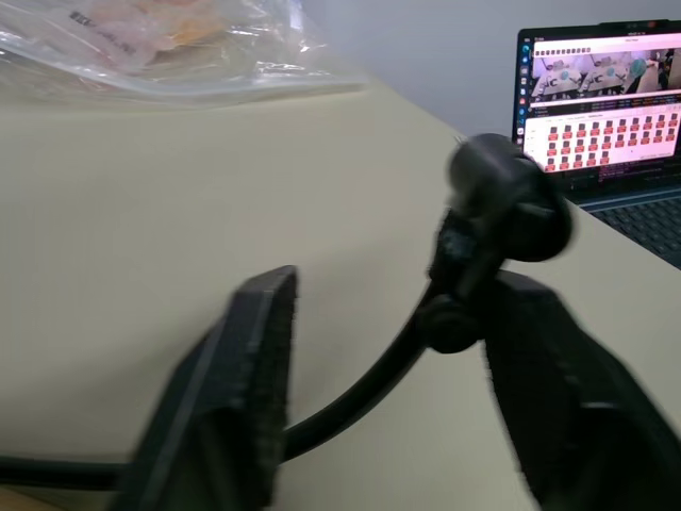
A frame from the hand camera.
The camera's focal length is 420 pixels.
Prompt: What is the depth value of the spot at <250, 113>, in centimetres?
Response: 31.5 centimetres.

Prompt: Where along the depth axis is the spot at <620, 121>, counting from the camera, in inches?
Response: 20.9 inches.

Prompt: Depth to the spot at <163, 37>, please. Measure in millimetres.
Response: 367 millimetres.

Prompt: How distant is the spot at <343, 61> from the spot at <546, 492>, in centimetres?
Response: 37.7 centimetres.

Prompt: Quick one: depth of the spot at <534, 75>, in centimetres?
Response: 52.2 centimetres.

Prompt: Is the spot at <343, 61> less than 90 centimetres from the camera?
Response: Yes.

